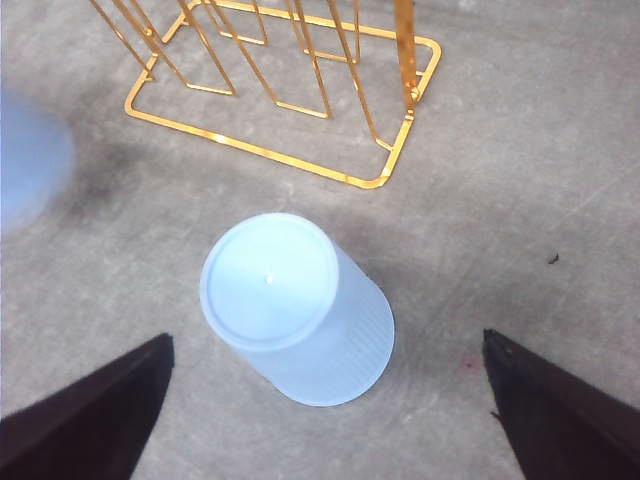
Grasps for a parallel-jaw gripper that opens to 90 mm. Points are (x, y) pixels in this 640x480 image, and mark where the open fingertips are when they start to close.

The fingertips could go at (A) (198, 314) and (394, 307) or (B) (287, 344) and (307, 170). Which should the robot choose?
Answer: A

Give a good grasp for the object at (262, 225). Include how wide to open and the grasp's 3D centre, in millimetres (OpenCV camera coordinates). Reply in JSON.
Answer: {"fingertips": [[240, 382], [364, 247]], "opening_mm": 79, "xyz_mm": [-11, 32, 198]}

